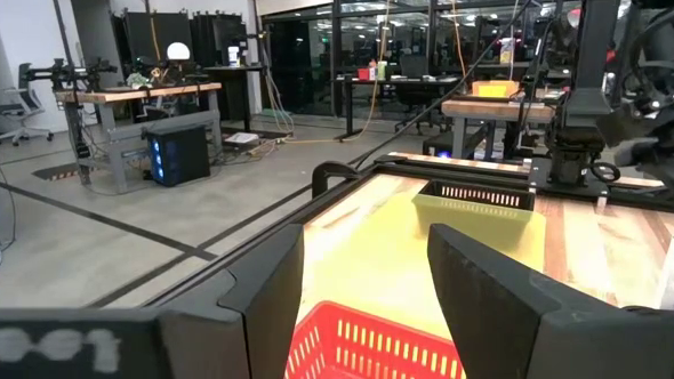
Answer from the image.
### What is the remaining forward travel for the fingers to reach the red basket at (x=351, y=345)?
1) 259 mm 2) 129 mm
2

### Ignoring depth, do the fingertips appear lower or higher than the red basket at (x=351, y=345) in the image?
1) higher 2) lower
1

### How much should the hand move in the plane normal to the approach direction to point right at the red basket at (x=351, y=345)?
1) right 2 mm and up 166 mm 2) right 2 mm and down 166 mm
2

